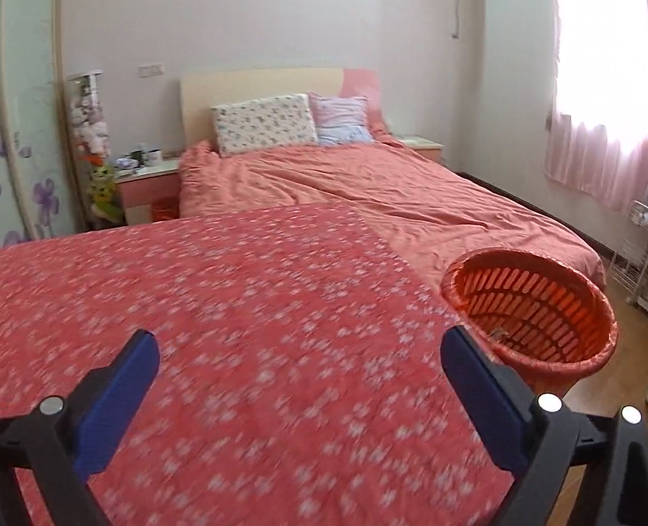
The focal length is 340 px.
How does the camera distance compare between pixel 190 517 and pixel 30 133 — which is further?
pixel 30 133

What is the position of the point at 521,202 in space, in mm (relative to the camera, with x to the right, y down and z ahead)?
(1756, -501, 2634)

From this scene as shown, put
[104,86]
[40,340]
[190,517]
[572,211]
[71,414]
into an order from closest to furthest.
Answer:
1. [71,414]
2. [190,517]
3. [40,340]
4. [104,86]
5. [572,211]

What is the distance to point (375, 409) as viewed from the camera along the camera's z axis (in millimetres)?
270

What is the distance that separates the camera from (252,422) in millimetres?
257

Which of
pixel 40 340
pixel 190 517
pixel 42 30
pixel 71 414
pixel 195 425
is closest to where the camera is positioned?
pixel 71 414

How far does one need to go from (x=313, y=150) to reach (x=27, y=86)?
6.055 ft

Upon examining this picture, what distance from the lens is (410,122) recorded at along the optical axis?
9.123ft

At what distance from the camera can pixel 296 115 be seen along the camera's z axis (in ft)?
7.06

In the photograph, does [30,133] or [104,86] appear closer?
[30,133]

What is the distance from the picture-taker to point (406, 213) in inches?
50.71

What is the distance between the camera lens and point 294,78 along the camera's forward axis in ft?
7.15

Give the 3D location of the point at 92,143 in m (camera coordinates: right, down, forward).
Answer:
(-1.502, -0.761, 1.756)

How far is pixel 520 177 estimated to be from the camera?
259.9 centimetres

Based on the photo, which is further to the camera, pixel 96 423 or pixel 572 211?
pixel 572 211

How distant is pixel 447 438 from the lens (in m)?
0.24

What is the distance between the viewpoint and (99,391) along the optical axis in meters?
0.07

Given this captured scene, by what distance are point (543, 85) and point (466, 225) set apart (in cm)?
199.5

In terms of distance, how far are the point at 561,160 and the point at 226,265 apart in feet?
8.88

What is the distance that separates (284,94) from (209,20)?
0.78 metres

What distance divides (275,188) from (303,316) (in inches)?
47.22

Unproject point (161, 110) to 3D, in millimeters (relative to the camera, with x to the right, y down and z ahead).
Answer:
(-1119, -1049, 2010)

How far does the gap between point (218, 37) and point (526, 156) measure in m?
2.62
